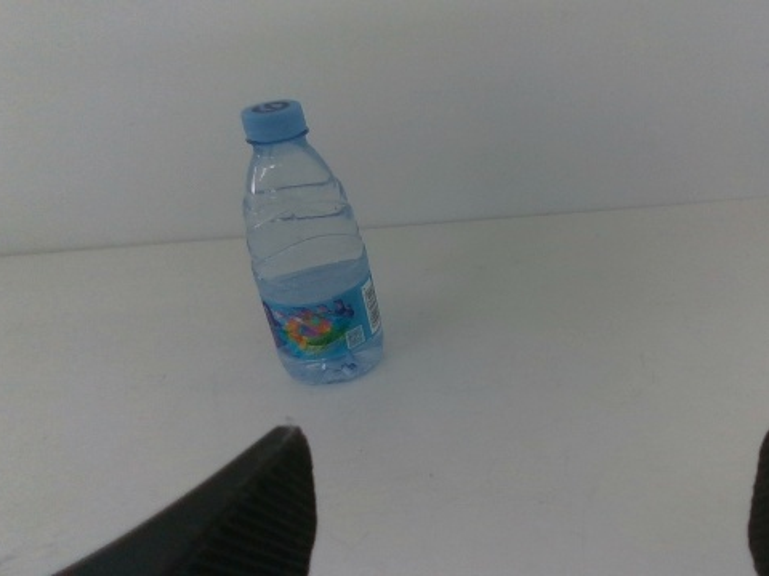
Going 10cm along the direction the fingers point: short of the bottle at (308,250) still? Yes.
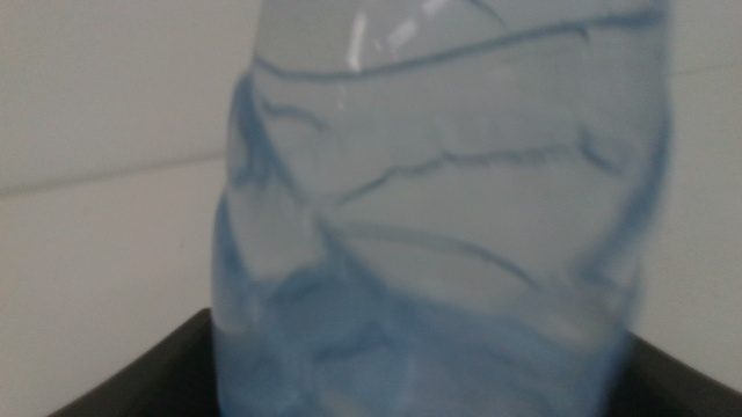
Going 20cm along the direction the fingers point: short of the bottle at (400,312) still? No.
